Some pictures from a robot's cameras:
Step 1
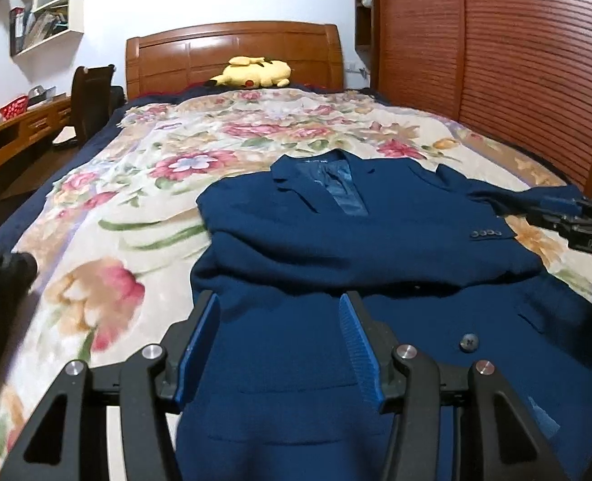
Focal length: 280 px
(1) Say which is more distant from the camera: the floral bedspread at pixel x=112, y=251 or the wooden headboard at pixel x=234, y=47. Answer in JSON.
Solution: {"value": "wooden headboard"}
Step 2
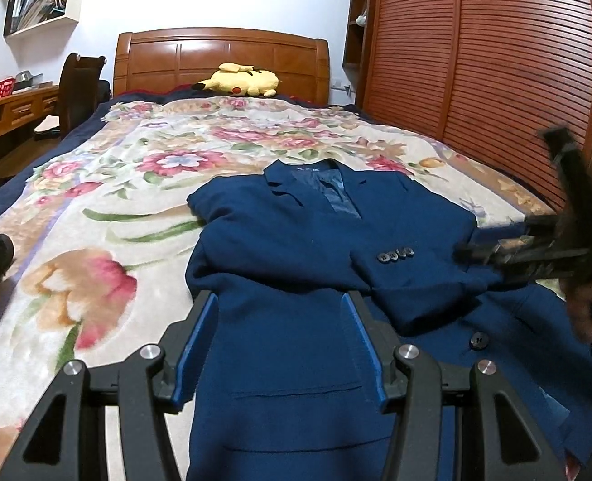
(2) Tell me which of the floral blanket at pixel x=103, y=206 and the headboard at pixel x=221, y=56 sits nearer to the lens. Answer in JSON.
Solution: {"value": "floral blanket"}
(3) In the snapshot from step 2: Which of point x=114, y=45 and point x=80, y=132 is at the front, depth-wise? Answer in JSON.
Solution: {"value": "point x=80, y=132"}
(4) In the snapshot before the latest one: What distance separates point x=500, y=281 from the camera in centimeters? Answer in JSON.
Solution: {"value_cm": 26.7}
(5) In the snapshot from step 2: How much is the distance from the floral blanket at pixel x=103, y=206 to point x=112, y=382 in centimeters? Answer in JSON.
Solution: {"value_cm": 40.5}
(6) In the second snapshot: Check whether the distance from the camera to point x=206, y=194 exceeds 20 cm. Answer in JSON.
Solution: {"value": true}
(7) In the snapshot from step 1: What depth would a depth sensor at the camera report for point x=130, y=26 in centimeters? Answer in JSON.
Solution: {"value_cm": 117.0}
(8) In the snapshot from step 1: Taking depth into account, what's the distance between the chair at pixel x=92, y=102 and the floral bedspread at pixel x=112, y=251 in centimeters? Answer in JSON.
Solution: {"value_cm": 106.5}
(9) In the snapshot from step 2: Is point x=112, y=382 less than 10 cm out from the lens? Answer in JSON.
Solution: {"value": true}
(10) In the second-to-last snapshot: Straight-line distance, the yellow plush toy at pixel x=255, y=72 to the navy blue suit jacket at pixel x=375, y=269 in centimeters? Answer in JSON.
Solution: {"value_cm": 149.2}
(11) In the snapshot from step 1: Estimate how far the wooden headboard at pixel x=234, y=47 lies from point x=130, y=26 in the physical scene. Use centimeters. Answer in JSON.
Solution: {"value_cm": 76.5}
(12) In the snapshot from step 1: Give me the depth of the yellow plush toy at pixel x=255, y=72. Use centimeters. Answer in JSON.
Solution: {"value_cm": 136.3}
